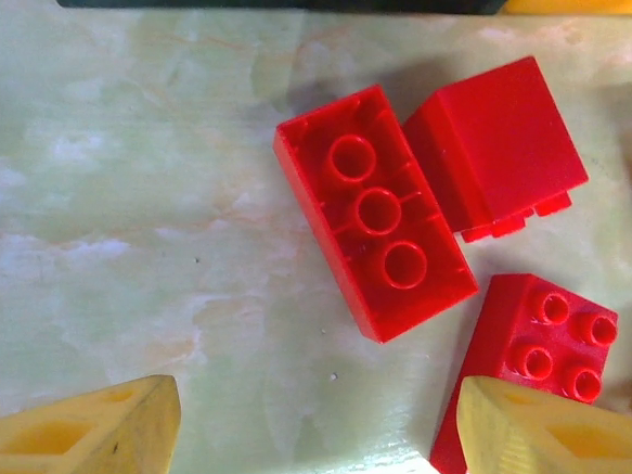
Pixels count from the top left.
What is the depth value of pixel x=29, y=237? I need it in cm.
12.0 cm
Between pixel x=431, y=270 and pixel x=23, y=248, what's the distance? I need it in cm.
11.6 cm
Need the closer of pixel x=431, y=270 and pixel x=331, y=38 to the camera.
Pixel x=431, y=270
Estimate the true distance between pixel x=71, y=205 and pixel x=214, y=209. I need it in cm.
4.1 cm
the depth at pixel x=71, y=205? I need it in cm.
12.3 cm
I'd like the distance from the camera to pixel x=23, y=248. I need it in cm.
12.0 cm
